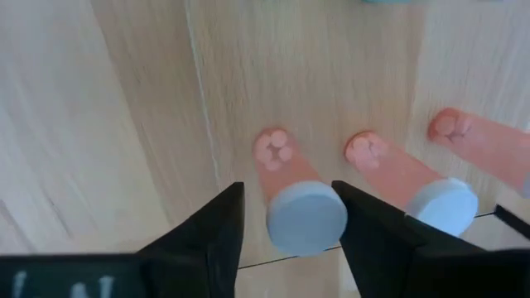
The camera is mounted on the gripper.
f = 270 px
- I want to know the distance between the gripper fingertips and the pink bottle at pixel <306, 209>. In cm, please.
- 2.6 cm.
